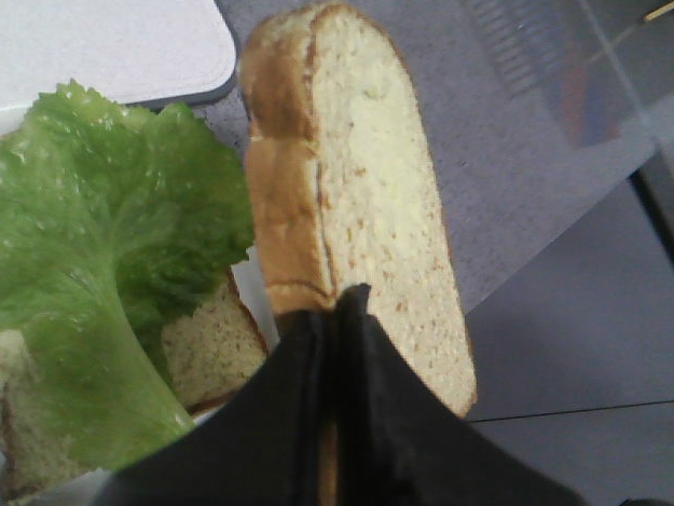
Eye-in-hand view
What margin of depth does the surface at (198, 110) have over the surface at (142, 411)?
A. 11 cm
B. 21 cm
=> A.
